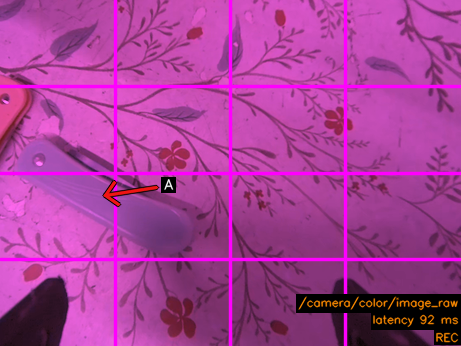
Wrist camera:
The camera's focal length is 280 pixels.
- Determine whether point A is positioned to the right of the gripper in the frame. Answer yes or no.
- no
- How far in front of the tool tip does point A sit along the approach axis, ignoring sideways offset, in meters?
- ~0.051 m
